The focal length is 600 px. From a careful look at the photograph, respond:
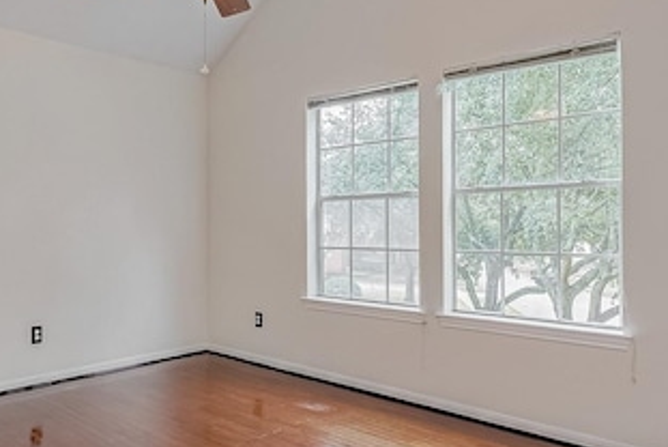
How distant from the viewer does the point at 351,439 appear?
3.39m

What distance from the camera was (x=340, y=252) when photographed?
15.1 feet

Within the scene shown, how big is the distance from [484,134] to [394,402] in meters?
1.81

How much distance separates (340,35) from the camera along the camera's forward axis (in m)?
4.42

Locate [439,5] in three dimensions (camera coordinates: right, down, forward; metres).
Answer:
(0.61, -1.36, 3.95)

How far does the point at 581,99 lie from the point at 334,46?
1.72 metres

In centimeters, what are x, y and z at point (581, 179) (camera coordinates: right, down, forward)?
(127, -23, 354)

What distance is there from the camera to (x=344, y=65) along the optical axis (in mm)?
4402

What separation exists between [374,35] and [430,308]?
6.15 ft

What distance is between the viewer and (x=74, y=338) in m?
4.28

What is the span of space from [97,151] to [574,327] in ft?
11.3

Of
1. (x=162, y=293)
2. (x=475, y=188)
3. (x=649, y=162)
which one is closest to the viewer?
(x=649, y=162)

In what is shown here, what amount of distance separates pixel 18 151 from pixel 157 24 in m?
1.46

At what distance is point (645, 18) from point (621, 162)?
2.30 feet

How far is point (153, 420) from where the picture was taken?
3495 millimetres

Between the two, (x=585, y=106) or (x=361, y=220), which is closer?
(x=585, y=106)

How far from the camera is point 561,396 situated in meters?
3.54

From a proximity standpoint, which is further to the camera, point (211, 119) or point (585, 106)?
point (211, 119)

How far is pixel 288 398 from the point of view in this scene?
4.08m

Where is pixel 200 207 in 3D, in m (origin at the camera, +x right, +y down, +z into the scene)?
(-1.24, -0.14, 5.29)

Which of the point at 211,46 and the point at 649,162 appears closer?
the point at 649,162

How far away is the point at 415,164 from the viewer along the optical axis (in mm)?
4170

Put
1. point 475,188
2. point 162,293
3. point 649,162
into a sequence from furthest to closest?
1. point 162,293
2. point 475,188
3. point 649,162
